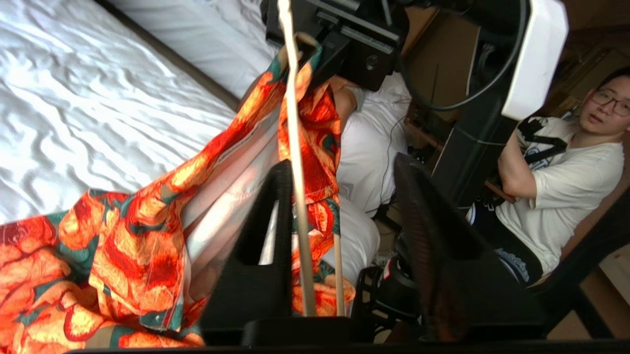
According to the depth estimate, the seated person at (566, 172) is 3.1 feet from the camera.
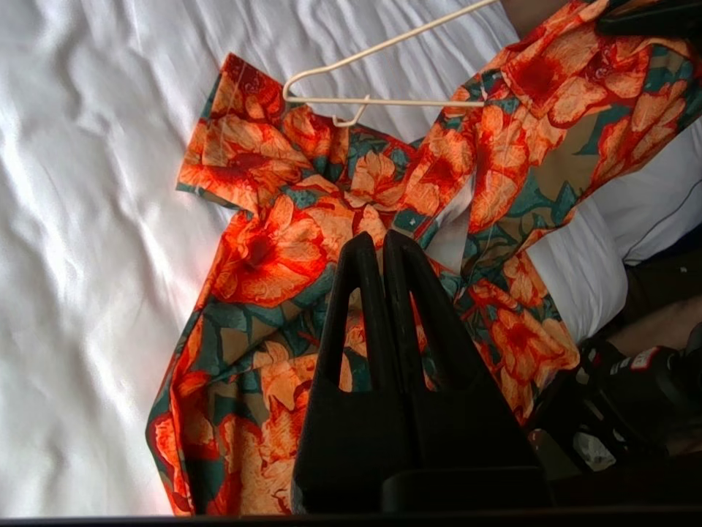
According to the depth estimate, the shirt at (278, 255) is 1.1 feet from the camera.
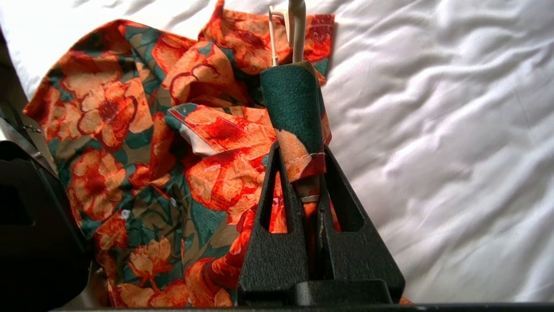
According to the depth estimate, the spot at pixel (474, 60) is 1.1 feet from the camera.
